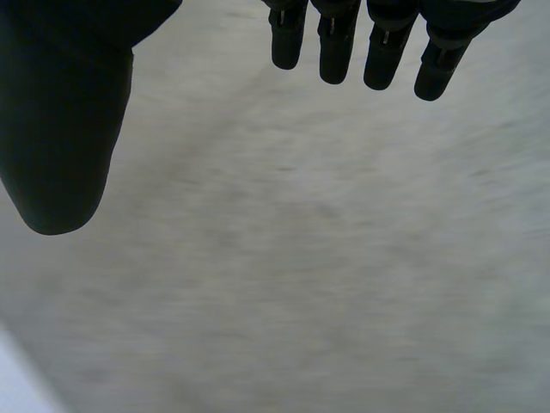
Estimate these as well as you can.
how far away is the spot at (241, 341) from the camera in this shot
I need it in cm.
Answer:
approx. 59.2 cm
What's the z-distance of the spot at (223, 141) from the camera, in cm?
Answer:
approx. 69.9 cm
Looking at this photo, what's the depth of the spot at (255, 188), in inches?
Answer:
approx. 26.4 in
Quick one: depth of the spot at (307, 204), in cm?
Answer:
approx. 66.3 cm
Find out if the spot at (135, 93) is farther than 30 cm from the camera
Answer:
yep
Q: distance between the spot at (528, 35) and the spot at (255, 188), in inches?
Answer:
approx. 28.7 in
